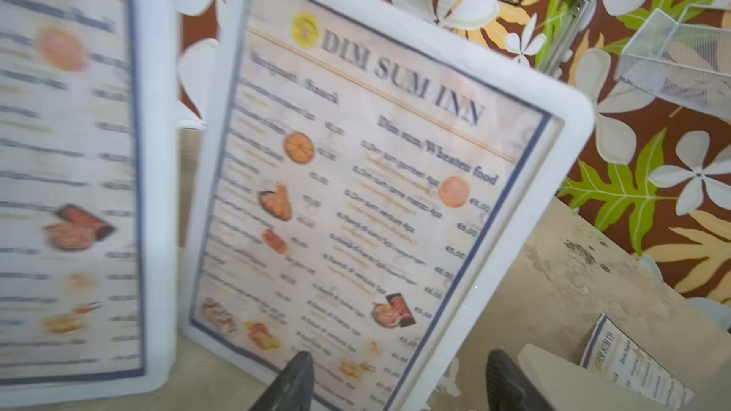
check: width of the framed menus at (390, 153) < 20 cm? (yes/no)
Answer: yes
